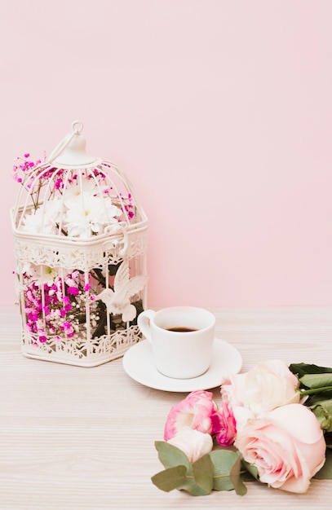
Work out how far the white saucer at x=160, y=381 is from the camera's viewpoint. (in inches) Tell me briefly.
The depth of the white saucer at x=160, y=381 is 39 in.
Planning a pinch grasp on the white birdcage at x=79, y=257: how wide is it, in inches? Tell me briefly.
The white birdcage at x=79, y=257 has a width of 6 in.
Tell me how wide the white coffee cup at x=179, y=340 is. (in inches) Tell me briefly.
To grasp the white coffee cup at x=179, y=340, the gripper must open about 3 in.
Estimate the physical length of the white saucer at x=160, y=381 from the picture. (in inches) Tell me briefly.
At full length, the white saucer at x=160, y=381 measures close to 5 in.
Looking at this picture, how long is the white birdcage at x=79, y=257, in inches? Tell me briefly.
The object referred to as the white birdcage at x=79, y=257 is roughly 10 in long.
